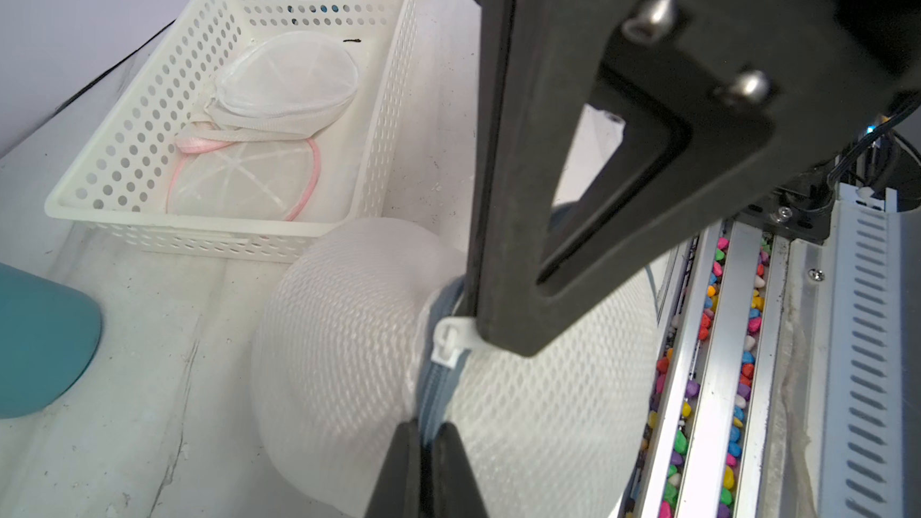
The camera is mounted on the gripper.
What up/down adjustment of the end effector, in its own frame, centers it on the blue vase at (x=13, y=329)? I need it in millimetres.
79 mm down

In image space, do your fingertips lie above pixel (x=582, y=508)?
yes

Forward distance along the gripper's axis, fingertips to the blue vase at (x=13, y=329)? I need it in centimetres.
13.6 cm

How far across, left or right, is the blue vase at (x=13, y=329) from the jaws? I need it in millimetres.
292 mm to the left

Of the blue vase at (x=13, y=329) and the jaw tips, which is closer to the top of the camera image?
the blue vase at (x=13, y=329)

